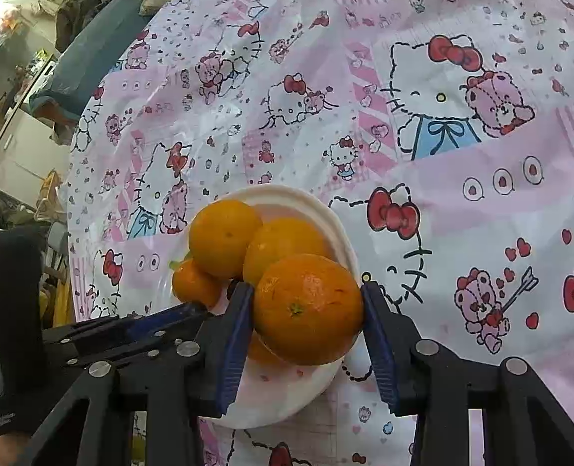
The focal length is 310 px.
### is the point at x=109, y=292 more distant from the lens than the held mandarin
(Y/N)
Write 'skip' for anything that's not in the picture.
Y

